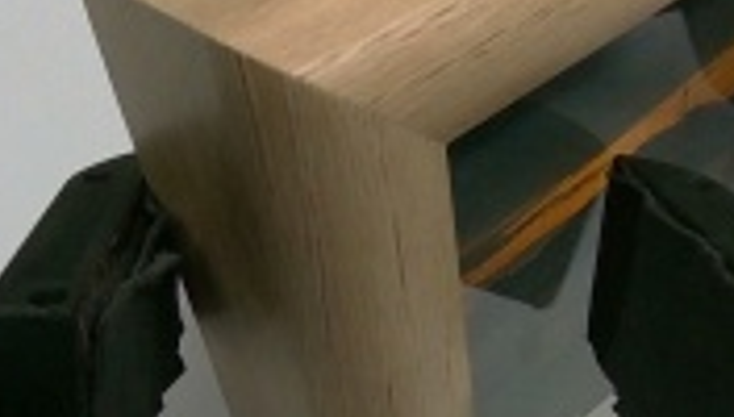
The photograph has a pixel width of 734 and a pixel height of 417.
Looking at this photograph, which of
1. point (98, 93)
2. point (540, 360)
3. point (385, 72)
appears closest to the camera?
point (385, 72)

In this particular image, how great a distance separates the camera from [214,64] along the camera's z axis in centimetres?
6.5

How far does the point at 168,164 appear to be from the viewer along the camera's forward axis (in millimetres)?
81

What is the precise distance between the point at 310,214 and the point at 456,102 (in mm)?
14

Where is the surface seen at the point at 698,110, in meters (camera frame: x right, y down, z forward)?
(0.042, -0.013, 0.118)

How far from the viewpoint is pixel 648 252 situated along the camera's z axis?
0.281ft

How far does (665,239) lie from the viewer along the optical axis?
8.3 cm

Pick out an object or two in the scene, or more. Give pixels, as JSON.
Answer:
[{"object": "glass pane", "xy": [677, 81]}]

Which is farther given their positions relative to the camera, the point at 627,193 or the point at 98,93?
the point at 98,93

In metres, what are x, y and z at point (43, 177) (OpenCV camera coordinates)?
(-0.073, -0.007, 0.199)

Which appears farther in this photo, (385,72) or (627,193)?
(627,193)

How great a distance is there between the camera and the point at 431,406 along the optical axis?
80 millimetres

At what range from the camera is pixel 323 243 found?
6.8 centimetres

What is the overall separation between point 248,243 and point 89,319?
0.047 ft

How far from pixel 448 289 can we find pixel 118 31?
3.5 centimetres

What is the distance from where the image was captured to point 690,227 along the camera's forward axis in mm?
82

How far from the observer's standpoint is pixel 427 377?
0.255 ft
